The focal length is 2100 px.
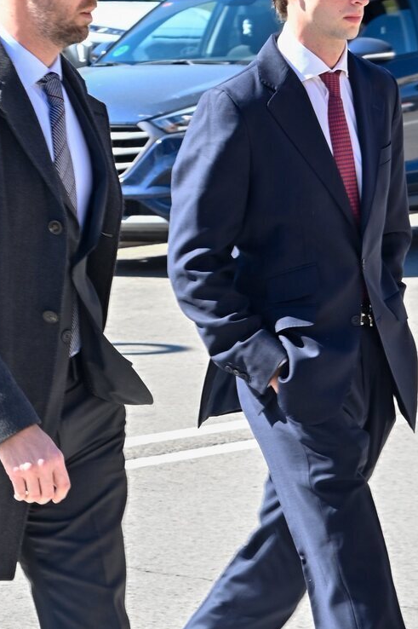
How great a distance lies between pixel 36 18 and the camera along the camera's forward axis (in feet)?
12.2

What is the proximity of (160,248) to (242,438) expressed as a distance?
717 centimetres

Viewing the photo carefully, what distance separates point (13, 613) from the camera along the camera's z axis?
242 inches

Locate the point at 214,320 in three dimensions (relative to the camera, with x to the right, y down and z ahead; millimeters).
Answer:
(10, 11, 4208)

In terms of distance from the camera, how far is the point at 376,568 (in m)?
4.07

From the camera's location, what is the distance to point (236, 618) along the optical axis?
14.5ft

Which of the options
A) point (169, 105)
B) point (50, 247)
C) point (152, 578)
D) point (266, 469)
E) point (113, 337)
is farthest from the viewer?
point (169, 105)

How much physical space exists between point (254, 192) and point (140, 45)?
1110 centimetres

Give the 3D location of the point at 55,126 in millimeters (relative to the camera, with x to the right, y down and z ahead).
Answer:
(-274, -336, 3763)

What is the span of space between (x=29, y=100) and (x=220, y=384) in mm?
970

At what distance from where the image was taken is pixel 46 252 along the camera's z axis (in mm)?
3685

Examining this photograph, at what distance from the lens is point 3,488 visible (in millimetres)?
3690

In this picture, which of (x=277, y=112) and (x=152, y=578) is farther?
(x=152, y=578)

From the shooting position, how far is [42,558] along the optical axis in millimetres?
3771

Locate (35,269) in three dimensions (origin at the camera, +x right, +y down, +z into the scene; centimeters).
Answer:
(-30, -8, 368)

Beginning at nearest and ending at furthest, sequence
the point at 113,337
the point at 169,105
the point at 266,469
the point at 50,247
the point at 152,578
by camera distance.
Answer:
the point at 50,247
the point at 152,578
the point at 266,469
the point at 113,337
the point at 169,105

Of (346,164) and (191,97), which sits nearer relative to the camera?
(346,164)

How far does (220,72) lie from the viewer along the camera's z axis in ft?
45.9

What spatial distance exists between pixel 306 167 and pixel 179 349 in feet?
22.1

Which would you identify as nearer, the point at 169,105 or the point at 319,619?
the point at 319,619

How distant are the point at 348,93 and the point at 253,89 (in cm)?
23

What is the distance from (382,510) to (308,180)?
3370mm

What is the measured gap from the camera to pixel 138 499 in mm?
7592
